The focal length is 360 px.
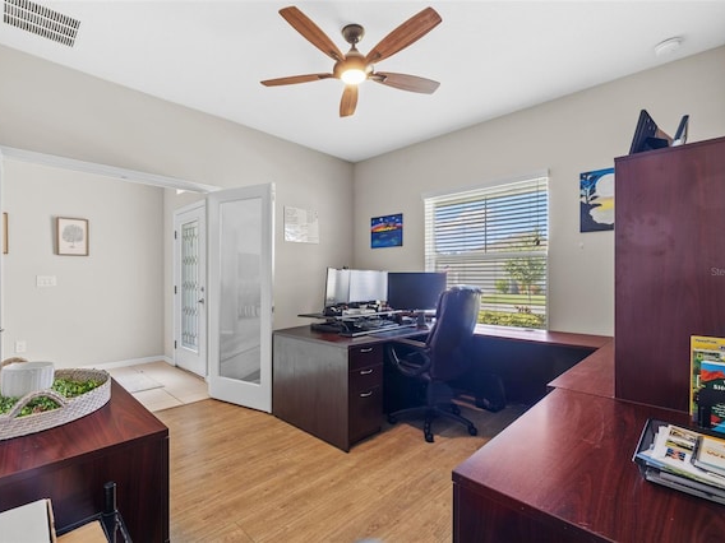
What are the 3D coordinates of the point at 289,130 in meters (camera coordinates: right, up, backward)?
(-0.76, 1.45, -3.65)

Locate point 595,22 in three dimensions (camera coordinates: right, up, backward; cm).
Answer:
(136, 146, -215)

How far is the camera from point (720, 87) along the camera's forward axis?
2.43m

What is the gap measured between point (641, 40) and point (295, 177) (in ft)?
10.0

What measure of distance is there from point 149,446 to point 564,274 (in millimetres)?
3120

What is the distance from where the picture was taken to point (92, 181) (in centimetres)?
449

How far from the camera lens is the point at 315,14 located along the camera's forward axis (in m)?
2.03

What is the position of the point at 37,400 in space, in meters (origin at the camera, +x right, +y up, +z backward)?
(-0.96, -0.38, -1.01)

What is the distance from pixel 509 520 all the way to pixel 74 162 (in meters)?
3.27

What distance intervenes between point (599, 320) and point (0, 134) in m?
4.47

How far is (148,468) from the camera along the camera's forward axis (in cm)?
96

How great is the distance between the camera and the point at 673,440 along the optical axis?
911 millimetres

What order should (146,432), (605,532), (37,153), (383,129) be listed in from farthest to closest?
(383,129) > (37,153) > (146,432) > (605,532)

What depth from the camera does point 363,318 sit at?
313 cm

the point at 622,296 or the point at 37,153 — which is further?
the point at 37,153

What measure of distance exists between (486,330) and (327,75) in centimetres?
245

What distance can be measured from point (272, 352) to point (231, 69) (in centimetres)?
228

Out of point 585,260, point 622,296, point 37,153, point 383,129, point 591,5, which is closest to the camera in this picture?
point 622,296

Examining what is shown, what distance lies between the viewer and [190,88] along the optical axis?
9.23 ft

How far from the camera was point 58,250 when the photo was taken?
423 cm

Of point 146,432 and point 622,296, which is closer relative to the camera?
point 146,432

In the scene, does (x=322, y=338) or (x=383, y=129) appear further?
(x=383, y=129)

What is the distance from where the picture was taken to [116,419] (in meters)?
1.05
